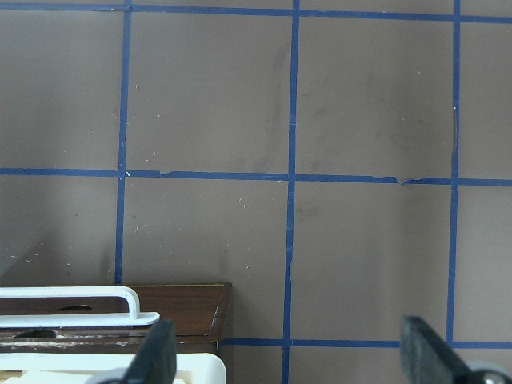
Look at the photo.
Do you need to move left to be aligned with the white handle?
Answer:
yep
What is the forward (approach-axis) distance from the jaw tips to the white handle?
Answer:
~0.230 m
